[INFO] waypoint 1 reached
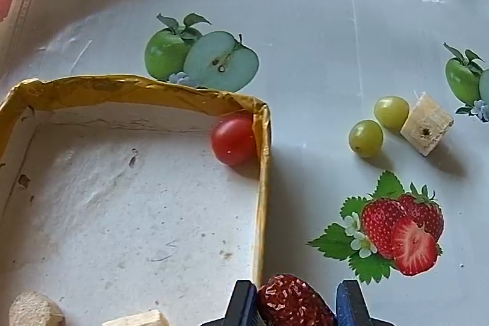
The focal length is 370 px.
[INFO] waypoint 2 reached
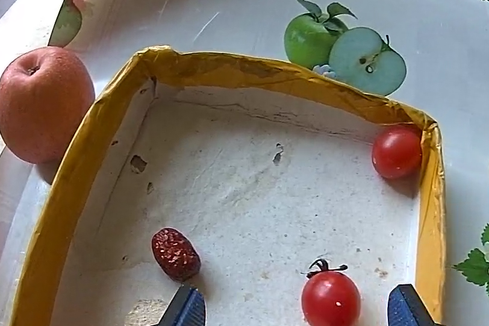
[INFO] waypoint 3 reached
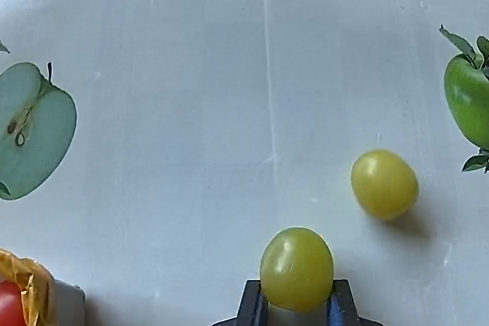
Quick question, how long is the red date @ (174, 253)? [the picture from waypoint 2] 0.030 metres
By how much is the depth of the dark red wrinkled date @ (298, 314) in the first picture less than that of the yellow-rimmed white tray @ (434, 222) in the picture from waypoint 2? 0.069 metres
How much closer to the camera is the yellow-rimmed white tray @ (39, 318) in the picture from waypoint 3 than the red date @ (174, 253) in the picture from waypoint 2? 0.098 metres
